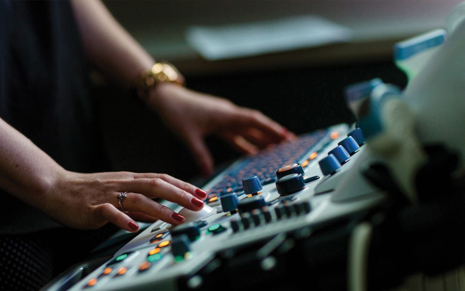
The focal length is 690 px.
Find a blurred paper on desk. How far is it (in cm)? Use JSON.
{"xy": [264, 36], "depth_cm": 114.1}
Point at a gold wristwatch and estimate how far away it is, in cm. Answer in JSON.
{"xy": [157, 78], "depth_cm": 94.4}
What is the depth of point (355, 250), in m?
0.497
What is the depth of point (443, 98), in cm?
52.2
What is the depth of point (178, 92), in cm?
94.2
